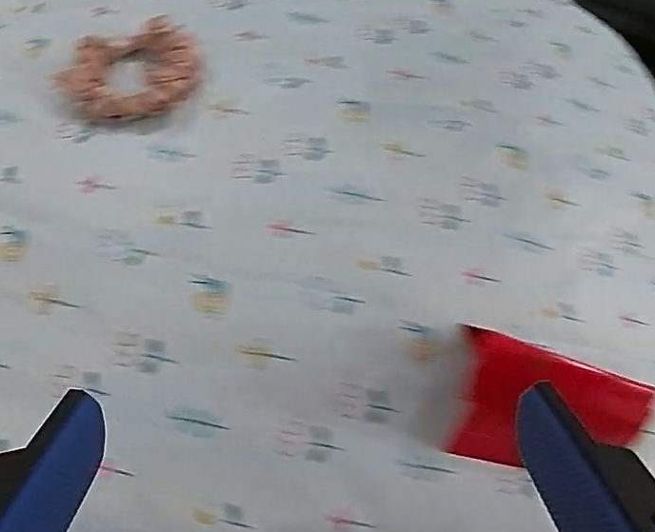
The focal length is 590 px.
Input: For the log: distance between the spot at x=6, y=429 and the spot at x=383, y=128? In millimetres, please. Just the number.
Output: 248
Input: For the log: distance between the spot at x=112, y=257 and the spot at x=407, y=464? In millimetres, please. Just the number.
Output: 161
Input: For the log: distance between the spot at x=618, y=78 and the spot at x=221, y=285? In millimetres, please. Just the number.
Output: 342
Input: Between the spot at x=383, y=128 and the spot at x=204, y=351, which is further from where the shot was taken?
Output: spot at x=383, y=128
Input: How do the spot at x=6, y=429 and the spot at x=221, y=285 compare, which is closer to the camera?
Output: spot at x=6, y=429
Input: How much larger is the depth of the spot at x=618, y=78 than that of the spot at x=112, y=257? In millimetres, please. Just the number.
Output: 141
